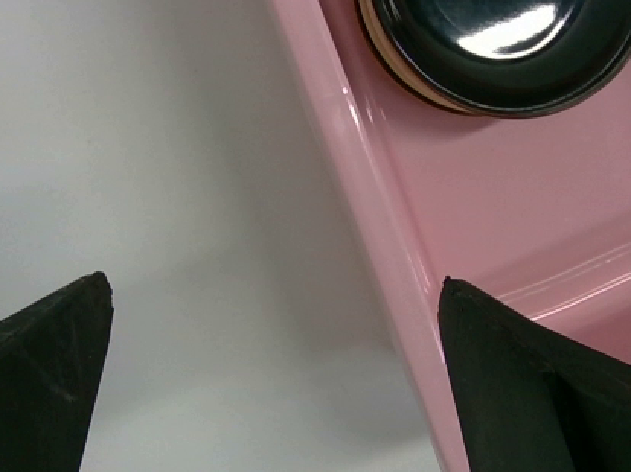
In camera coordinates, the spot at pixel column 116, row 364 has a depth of 13.7in.
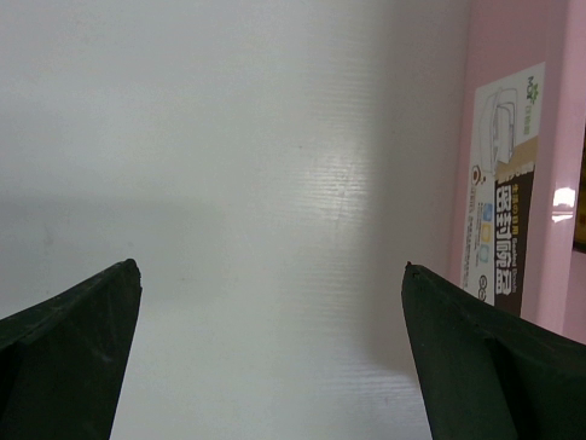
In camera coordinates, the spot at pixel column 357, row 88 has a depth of 13.7in.
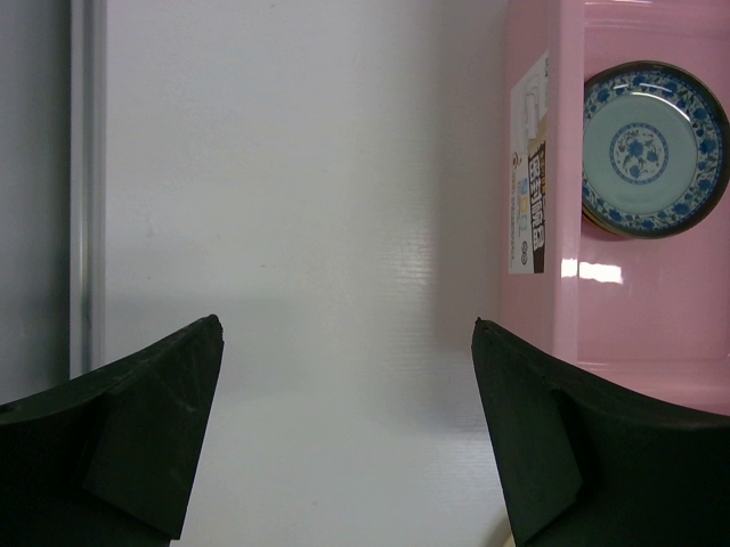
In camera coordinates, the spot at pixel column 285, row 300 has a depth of 14.7in.
